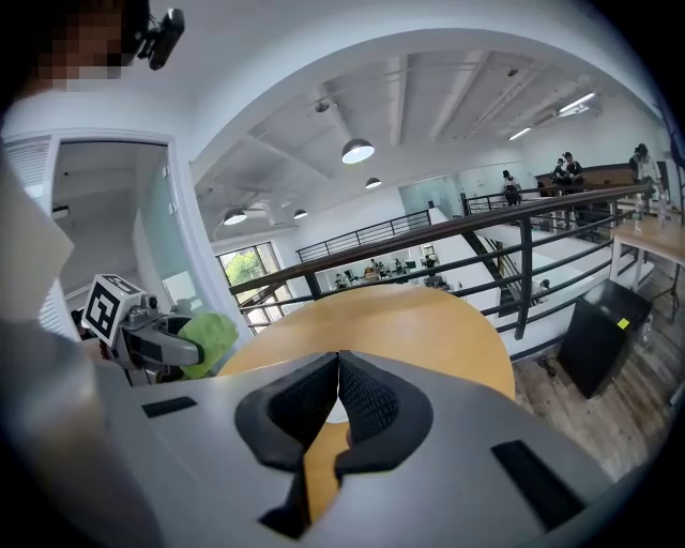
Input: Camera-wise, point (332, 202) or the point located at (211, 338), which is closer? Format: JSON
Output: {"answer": "point located at (211, 338)"}
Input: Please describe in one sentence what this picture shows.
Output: A fisheye view past a gripper's closed black fingers shows a rounded wooden tabletop beside a dark railing, with a bright, open two-level interior and several people in the background.
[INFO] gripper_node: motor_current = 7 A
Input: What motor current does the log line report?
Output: 7 A
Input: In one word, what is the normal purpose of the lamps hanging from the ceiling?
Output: Lighting
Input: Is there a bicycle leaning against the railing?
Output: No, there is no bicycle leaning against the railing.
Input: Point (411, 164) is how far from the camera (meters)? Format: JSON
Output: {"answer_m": 5.27}
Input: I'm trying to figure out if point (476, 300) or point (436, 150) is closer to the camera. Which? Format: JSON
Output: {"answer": "point (476, 300)"}
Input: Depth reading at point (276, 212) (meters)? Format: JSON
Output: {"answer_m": 4.37}
